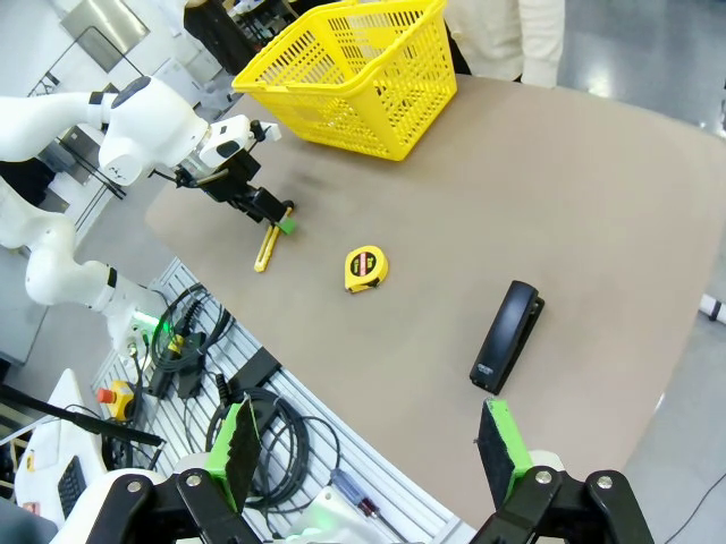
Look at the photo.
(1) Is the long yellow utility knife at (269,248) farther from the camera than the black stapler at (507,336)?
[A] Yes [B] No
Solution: [A] Yes
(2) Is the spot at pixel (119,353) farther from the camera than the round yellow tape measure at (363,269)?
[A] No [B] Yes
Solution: [B] Yes
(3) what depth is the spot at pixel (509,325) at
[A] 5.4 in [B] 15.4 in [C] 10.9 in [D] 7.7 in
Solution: [B] 15.4 in
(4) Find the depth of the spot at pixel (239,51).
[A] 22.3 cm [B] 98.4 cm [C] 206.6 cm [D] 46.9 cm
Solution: [C] 206.6 cm
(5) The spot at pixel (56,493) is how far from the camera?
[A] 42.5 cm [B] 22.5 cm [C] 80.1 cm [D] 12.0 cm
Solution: [C] 80.1 cm
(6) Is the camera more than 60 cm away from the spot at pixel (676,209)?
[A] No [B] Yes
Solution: [A] No
